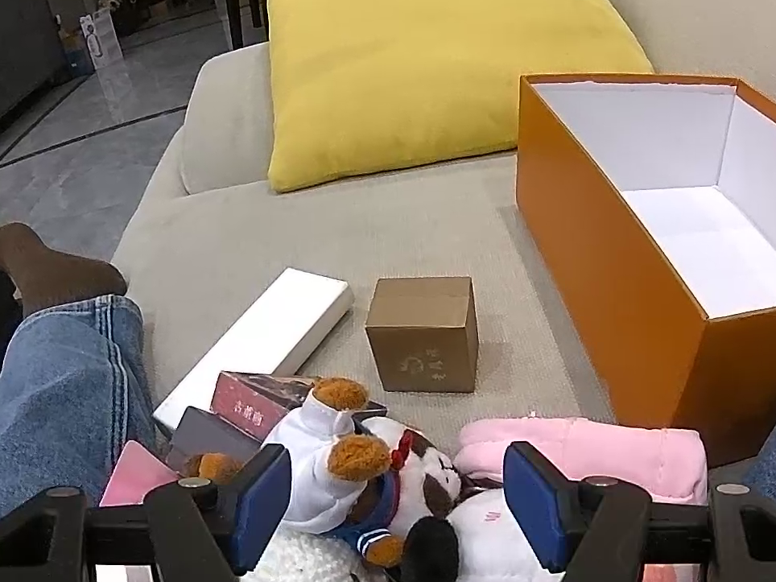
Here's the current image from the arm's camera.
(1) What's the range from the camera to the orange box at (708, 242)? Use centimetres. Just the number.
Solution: 49.5
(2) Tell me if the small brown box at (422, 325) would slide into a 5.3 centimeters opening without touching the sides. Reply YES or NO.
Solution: NO.
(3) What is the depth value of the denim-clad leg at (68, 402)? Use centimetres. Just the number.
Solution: 33.8
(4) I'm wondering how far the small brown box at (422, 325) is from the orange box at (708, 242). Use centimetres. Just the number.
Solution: 29.1
